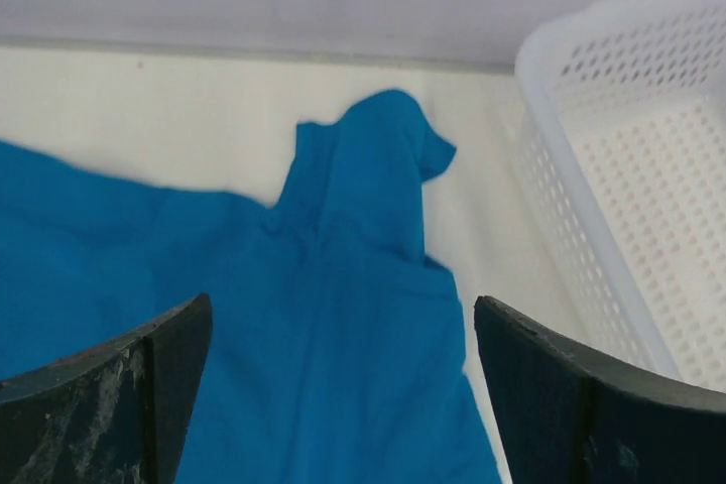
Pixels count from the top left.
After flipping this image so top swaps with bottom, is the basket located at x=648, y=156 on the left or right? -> right
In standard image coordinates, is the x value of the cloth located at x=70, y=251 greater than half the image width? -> no
